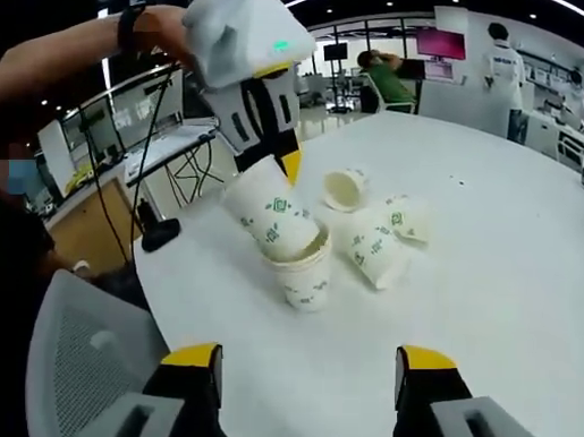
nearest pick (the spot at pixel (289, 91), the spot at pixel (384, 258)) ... the spot at pixel (289, 91)
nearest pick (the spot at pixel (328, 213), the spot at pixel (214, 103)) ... the spot at pixel (214, 103)
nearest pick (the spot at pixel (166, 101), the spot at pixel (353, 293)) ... the spot at pixel (353, 293)
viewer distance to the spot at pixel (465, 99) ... 739 mm
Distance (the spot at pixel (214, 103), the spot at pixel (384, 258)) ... 232 mm
